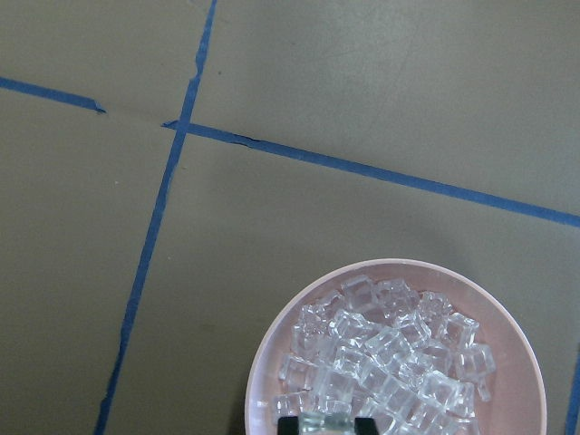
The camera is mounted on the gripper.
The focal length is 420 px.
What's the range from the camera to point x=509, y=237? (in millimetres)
387 millimetres or so.
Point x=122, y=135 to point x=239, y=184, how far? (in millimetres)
They're about 119 millimetres apart.
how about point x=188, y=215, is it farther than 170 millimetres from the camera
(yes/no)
yes
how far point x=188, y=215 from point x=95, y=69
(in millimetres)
It comes to 166 millimetres.
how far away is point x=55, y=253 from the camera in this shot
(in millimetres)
Somewhere near 385 millimetres.
